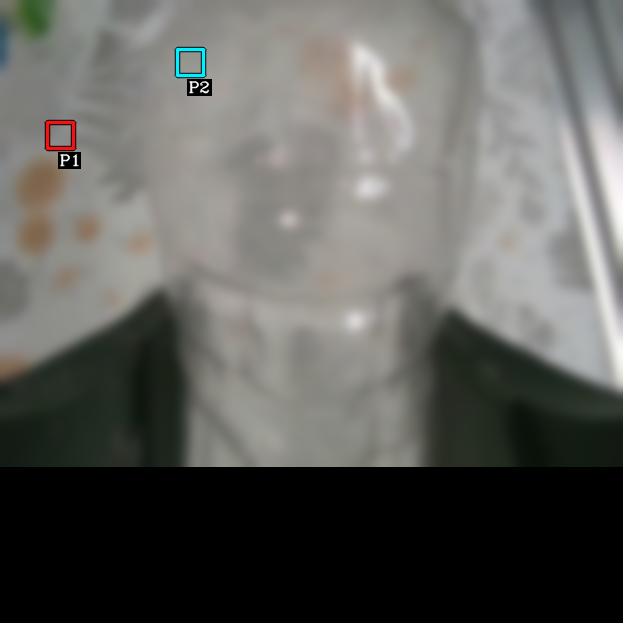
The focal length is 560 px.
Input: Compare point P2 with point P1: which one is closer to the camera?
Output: point P2
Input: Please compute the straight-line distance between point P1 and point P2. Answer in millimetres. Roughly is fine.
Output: 389
